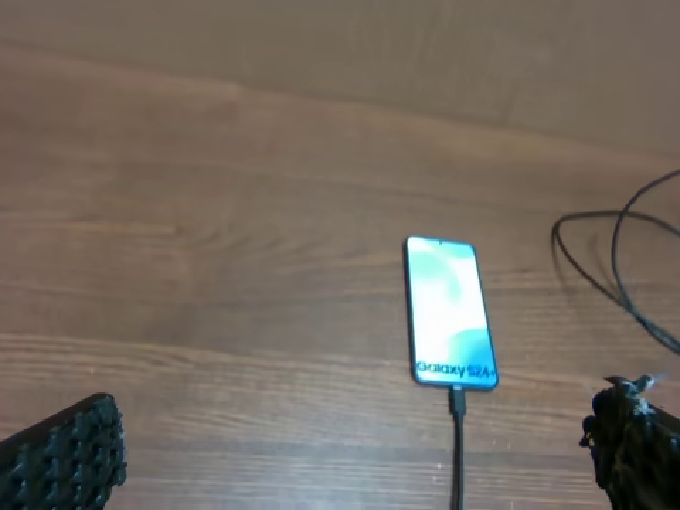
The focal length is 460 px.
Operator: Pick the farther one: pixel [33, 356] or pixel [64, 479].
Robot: pixel [33, 356]
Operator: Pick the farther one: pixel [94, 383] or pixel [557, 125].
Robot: pixel [557, 125]
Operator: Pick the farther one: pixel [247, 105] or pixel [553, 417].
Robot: pixel [247, 105]
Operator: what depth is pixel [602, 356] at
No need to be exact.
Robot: 17 inches
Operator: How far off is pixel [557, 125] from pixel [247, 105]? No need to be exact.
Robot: 17 inches
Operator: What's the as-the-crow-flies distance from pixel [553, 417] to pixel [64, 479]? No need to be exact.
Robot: 16 inches
